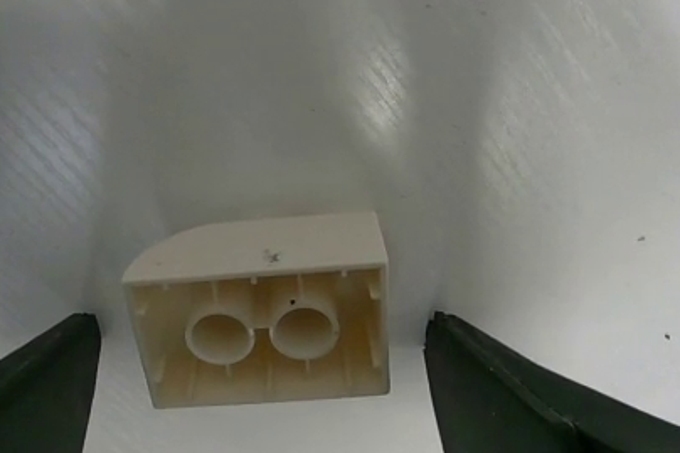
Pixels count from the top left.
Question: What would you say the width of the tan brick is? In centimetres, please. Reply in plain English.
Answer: Looks like 4.7 centimeters.

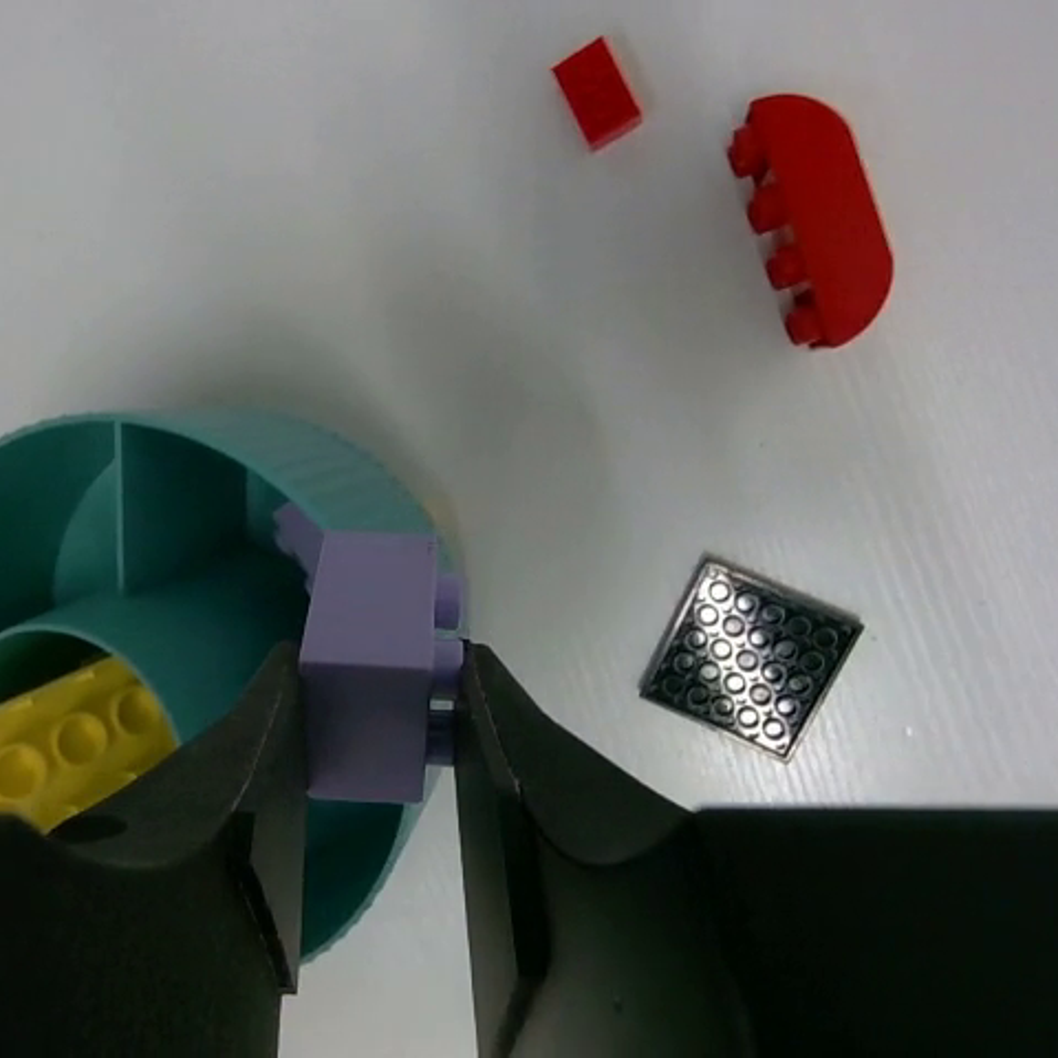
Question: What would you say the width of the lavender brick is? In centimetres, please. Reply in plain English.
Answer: Looks like 1.9 centimeters.

